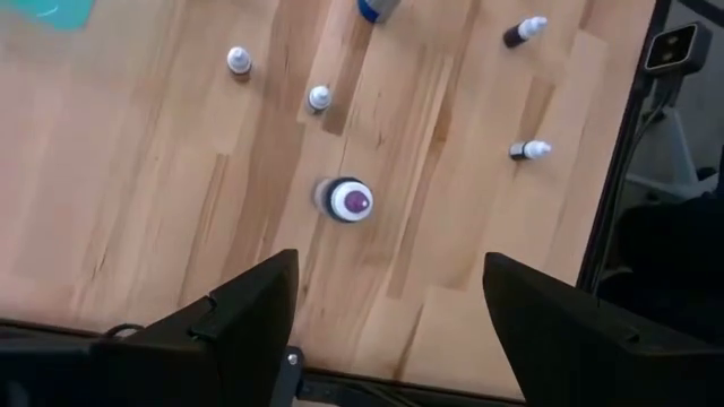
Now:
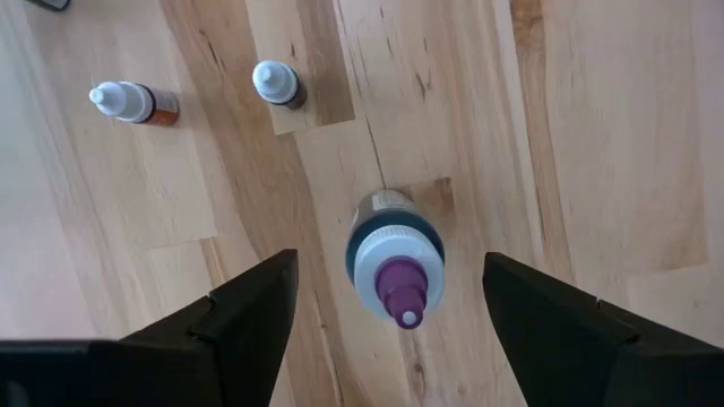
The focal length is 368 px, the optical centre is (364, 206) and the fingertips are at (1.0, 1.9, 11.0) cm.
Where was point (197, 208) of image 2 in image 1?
[228, 134]
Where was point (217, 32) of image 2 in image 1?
[295, 52]
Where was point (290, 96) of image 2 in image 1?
[323, 107]
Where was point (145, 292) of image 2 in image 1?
[161, 167]
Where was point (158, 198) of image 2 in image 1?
[208, 116]
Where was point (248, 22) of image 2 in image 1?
[313, 58]
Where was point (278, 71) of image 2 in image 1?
[328, 94]
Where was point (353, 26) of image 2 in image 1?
[363, 92]
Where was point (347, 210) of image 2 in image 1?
[313, 179]
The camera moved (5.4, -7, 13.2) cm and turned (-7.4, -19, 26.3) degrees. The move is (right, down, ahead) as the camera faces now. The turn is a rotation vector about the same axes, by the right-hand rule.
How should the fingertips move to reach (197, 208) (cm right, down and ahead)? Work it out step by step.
Match in image 1: (228, 134)
Lens distortion: small
With the camera's turn undone = (228, 134) rotated by (7.4, 19, -26.3) degrees = (323, 130)
Disparity in x = 323 − 197 = 126 px
Pixels from centre = 323 − 364 = -41 px
Depth = (focal length × move right − pixels from centre × move ahead) ÷ disparity = (368 × 5.4 − (-41) × 13.2) ÷ 126 = (1987.2 − (-541.2)) ÷ 126 = 2528.4 ÷ 126 = 20.1 cm
Right of the camera = (x − centre x) × depth ÷ focal length = (197 − 364) × 20.1 ÷ 368 = -9.1 cm
Down from the camera = (y − centre y) × depth ÷ focal length = (208 − 206) × 20.1 ÷ 368 = 0.1 cm
From the fingertips = (right, down, depth) − fingertips = (-9.1, 0.1, 20.1) − (1.0, 1.9, 11.0) = (-10.1, -1.8, 9.1) cm
Between the fingers? no
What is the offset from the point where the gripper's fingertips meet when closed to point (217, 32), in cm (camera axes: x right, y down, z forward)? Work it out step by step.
Match in image 1: (295, 52)
Lens distortion: small
With the camera's turn undone = (295, 52) rotated by (7.4, 19, -26.3) degrees = (340, 22)
Disparity in x = 340 − 217 = 123 px
Pixels from centre = 340 − 364 = -24 px
Depth = (focal length × move right − pixels from centre × move ahead) ÷ disparity = (368 × 5.4 − (-24) × 13.2) ÷ 123 = (1987.2 − (-316.8)) ÷ 123 = 2304 ÷ 123 = 18.7 cm
Right of the camera = (x − centre x) × depth ÷ focal length = (217 − 364) × 18.7 ÷ 368 = -7.5 cm
Down from the camera = (y − centre y) × depth ÷ focal length = (32 − 206) × 18.7 ÷ 368 = -8.8 cm
From the fingertips = (right, down, depth) − fingertips = (-7.5, -8.8, 18.7) − (1.0, 1.9, 11.0) = (-8.5, -10.7, 7.7) cm
Between the fingers? no
